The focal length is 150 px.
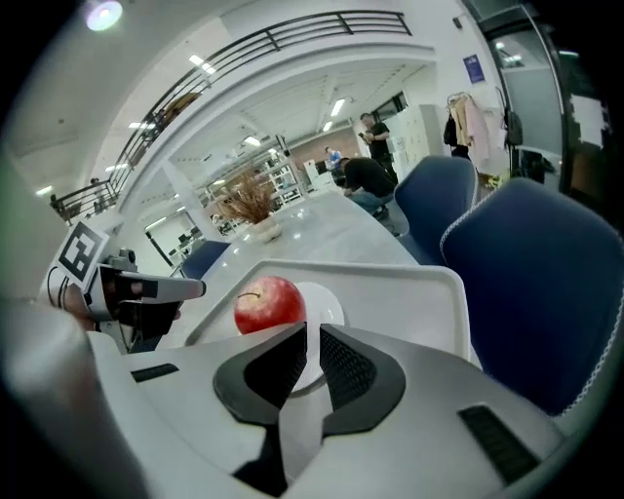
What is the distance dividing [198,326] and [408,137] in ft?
14.57

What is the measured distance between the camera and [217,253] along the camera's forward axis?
0.75 m

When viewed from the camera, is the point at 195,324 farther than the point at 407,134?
No

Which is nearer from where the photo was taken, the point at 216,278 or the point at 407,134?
the point at 216,278

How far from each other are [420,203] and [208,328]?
0.77m

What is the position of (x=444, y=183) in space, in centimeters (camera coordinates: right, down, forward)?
(43.1, -22.9, 36.5)

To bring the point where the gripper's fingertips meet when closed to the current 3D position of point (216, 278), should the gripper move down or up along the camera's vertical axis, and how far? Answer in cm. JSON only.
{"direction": "down", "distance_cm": 3.7}

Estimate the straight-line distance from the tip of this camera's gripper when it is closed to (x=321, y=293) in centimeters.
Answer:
10.3

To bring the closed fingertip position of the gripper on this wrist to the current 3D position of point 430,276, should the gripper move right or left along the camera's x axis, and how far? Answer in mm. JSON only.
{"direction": "right", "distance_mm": 151}

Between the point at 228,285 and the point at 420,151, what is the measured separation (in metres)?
4.04

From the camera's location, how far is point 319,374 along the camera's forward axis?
0.410ft

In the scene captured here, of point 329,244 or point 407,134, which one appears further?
point 407,134

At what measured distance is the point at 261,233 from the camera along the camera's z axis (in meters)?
0.52

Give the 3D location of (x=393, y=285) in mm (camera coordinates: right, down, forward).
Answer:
(105, 42, 178)

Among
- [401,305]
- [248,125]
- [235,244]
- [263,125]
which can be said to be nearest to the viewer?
[401,305]

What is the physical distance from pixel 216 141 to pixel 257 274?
4.26m

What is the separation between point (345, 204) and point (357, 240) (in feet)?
0.94

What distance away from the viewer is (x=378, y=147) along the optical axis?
2000 millimetres

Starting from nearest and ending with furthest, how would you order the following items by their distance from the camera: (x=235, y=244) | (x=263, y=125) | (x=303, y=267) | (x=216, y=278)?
1. (x=303, y=267)
2. (x=216, y=278)
3. (x=235, y=244)
4. (x=263, y=125)

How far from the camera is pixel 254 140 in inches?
125.25

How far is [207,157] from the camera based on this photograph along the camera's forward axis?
6.003 feet

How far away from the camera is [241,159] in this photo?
2075 mm

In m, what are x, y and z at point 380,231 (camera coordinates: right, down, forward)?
(0.153, -0.049, 0.316)

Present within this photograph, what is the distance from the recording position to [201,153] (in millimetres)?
2795

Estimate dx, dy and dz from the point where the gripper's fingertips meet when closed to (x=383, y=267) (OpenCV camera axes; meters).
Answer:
(0.102, -0.033, 0.082)

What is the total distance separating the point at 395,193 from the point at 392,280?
0.64 metres

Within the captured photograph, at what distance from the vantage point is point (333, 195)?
0.74 m
